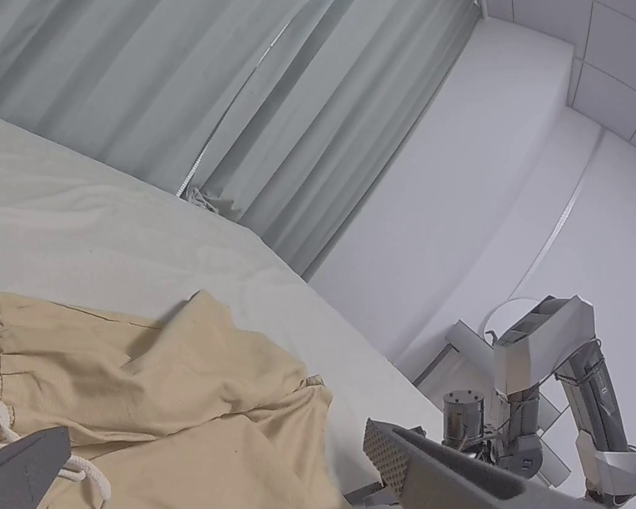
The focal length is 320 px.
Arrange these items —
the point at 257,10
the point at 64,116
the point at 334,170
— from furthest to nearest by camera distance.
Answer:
1. the point at 334,170
2. the point at 257,10
3. the point at 64,116

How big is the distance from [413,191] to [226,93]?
161.8 cm

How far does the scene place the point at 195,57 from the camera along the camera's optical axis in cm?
100.1

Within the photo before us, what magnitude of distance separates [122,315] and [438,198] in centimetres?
239.4

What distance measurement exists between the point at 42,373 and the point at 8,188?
1.395 ft

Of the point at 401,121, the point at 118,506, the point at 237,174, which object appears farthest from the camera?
the point at 401,121

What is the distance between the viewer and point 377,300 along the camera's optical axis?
95.69 inches

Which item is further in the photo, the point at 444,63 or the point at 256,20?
the point at 444,63

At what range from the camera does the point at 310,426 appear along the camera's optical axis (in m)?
0.414

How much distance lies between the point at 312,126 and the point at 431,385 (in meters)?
2.128

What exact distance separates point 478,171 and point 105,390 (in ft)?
8.750

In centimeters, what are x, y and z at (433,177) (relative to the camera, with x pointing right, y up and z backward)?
(86.9, 55.6, -238.2)

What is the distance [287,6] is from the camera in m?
1.152

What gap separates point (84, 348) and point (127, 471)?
0.347ft

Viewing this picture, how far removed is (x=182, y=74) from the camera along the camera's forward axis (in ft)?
3.294

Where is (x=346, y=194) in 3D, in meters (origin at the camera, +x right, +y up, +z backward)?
(0.199, 0.404, -2.199)

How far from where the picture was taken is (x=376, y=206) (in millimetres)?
2423

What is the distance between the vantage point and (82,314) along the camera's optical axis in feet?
0.916

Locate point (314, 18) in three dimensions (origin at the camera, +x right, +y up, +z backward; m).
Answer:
(0.050, 1.038, -1.255)

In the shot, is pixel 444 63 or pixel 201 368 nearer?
pixel 201 368

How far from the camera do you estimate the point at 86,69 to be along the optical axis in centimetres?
74.8

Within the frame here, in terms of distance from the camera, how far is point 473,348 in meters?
2.229

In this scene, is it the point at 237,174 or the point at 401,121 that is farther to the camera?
the point at 401,121
